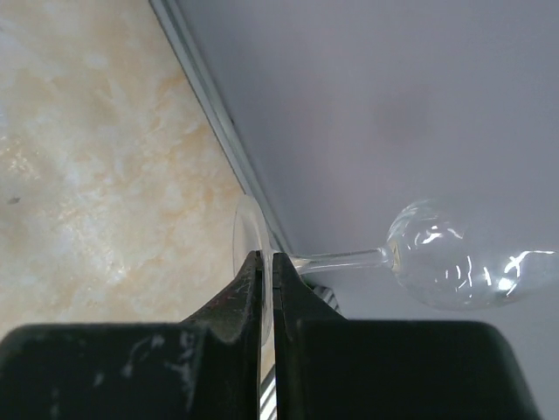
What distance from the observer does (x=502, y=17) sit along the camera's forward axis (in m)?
0.20

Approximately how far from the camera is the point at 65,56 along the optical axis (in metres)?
0.24

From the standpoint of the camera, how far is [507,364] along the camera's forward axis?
32 millimetres

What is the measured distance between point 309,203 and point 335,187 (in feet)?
0.16

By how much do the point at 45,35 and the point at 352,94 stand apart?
0.740 ft

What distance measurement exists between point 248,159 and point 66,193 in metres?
0.18

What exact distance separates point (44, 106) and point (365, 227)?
0.31 m

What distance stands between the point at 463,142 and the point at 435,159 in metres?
0.03

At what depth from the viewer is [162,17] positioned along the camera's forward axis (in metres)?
0.29

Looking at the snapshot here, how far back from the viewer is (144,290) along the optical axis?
0.31m

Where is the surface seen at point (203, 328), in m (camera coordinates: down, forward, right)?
(0.011, 0.034, -0.007)

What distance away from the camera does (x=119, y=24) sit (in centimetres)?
26.1

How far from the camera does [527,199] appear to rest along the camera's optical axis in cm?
25.6

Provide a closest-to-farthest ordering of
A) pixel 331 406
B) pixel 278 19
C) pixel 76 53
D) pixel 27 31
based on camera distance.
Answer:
pixel 331 406, pixel 27 31, pixel 76 53, pixel 278 19

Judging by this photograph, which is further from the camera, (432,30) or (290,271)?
(432,30)

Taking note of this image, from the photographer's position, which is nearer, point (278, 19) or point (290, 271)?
point (290, 271)

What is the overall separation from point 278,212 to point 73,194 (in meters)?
0.22

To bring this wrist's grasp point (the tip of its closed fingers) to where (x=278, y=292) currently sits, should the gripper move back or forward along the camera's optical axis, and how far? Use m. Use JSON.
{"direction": "back", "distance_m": 0.048}

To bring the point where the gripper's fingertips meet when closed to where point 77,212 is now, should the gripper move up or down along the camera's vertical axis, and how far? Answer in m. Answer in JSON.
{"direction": "up", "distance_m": 0.021}

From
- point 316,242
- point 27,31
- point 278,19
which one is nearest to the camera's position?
point 27,31

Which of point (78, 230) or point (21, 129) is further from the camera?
point (78, 230)

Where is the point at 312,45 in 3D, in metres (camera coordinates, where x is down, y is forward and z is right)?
(-0.136, 0.276, 0.027)

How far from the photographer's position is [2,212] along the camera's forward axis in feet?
0.72

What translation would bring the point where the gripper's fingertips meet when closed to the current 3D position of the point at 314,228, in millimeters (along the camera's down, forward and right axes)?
(0, 282, 47)

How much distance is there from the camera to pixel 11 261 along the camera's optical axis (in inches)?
8.97

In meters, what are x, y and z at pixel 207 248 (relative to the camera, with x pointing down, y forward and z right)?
(0.037, 0.356, -0.075)

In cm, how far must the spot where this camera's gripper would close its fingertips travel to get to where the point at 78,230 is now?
18.4
